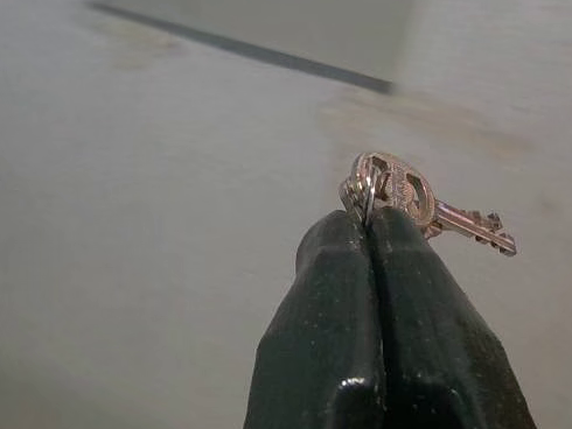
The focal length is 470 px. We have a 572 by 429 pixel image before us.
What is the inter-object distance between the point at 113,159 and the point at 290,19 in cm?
24.2

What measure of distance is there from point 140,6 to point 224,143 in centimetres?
14.1

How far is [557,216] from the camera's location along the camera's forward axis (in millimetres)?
366

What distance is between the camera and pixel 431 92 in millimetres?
363

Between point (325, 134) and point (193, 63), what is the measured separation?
0.136 m

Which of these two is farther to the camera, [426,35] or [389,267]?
[426,35]

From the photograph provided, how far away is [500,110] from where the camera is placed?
351 mm

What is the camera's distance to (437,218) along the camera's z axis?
12.3cm

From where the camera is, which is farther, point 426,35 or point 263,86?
point 263,86

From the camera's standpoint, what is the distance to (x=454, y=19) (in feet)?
1.108

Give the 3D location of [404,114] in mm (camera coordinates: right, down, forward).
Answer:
(97, -81, 376)

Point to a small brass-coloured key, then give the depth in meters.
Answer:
(424, 203), 0.116 meters

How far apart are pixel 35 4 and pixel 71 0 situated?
44 mm

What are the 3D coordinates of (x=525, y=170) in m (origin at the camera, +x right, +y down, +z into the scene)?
(0.190, -0.035, 0.361)

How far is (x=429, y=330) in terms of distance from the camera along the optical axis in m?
0.062

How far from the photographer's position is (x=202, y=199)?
483 mm

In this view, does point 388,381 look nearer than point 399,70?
Yes

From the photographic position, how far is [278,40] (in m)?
0.389
